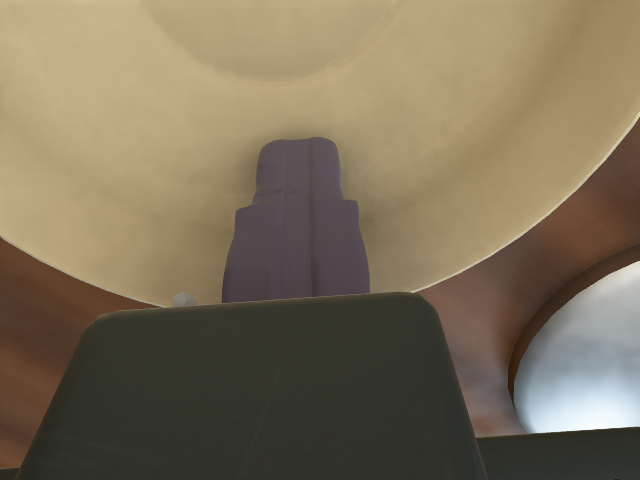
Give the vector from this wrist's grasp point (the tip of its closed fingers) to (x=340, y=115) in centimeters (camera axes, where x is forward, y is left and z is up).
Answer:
(0.0, -1.2, 1.4)

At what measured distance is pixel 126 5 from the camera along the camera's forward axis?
15.2cm

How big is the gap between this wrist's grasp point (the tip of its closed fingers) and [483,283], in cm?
9.1

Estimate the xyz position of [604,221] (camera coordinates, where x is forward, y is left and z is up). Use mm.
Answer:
(203, -99, 6)

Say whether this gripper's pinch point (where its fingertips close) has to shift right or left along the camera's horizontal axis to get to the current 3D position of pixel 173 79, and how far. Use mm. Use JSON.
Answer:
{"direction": "left", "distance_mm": 35}

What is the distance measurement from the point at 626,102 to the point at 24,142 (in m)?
0.145

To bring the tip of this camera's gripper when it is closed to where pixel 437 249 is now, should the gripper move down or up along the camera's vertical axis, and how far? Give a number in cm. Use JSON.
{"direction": "down", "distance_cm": 2.4}

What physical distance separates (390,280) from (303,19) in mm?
74

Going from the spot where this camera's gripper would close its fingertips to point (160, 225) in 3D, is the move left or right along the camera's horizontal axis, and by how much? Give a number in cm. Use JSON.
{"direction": "left", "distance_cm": 3.9}

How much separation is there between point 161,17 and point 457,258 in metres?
0.101

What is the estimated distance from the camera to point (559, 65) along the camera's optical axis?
0.143 m

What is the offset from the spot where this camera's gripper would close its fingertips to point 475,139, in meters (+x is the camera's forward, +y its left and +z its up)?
(-0.008, -0.048, 0.006)

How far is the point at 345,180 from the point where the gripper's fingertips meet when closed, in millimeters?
15

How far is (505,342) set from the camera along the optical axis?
233 mm

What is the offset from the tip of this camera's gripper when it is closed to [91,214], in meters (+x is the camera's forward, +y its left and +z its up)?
(-0.012, 0.055, -0.015)

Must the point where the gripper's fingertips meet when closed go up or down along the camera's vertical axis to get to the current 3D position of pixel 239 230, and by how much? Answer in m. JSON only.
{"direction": "down", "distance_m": 0.019}

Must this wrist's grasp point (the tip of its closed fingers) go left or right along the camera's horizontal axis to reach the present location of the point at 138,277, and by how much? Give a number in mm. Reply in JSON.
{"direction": "left", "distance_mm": 42}

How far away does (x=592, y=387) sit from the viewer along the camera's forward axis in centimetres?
23.1

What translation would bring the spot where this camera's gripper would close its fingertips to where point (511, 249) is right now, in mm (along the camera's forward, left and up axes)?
(41, -74, -25)

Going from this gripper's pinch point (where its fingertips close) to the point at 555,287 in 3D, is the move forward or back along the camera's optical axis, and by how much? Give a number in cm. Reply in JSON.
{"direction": "forward", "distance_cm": 5.1}
